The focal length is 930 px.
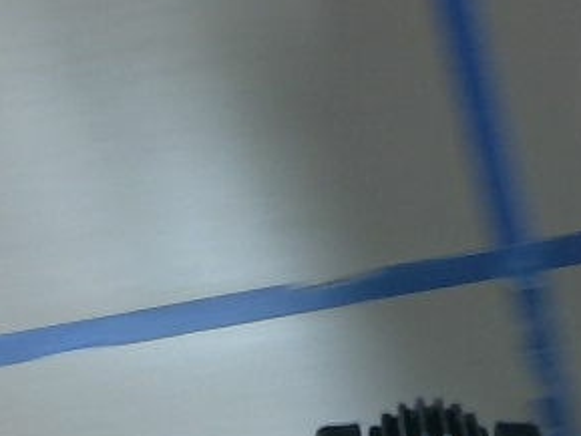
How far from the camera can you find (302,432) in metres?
0.293

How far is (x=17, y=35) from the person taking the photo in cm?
24.5

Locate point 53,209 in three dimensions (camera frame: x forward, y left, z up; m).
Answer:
(0.266, 0.066, 0.003)

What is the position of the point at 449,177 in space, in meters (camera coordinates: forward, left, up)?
(0.254, -0.044, 0.011)

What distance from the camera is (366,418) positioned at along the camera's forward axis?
0.949 feet

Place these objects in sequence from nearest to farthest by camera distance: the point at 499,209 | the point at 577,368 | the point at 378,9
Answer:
the point at 378,9
the point at 499,209
the point at 577,368

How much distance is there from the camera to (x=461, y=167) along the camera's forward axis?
252 mm

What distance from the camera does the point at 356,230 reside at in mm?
262

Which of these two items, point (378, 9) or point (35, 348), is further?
point (35, 348)

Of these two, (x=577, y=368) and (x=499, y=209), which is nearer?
(x=499, y=209)

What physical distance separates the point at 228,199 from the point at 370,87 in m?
0.051

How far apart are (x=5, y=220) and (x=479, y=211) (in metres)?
0.133

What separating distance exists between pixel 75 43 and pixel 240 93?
4.5 cm

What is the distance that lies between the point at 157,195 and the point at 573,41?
0.395 ft

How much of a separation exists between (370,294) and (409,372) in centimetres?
2.9

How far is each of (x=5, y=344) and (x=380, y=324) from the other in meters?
0.111

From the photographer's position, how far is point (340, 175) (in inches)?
10.07

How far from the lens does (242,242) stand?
0.874 ft

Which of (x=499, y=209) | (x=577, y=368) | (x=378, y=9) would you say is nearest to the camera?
(x=378, y=9)

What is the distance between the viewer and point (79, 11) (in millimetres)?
241

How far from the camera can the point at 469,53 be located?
0.238 meters

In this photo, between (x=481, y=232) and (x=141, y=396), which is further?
(x=141, y=396)

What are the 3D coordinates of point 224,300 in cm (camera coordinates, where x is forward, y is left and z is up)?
(27.5, 1.9, -2.4)
